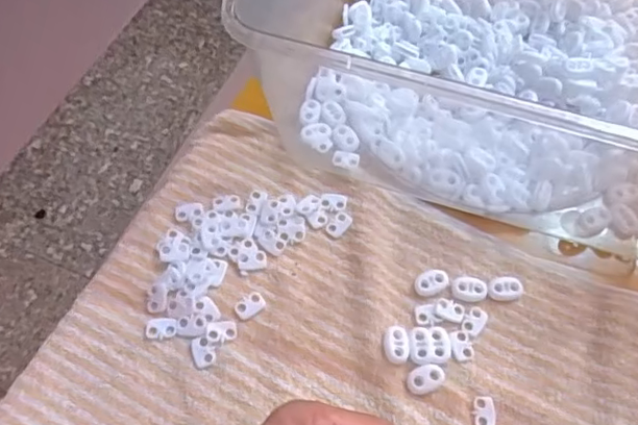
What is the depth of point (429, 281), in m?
0.37
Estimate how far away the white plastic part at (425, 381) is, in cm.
34.3
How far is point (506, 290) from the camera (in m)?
0.37
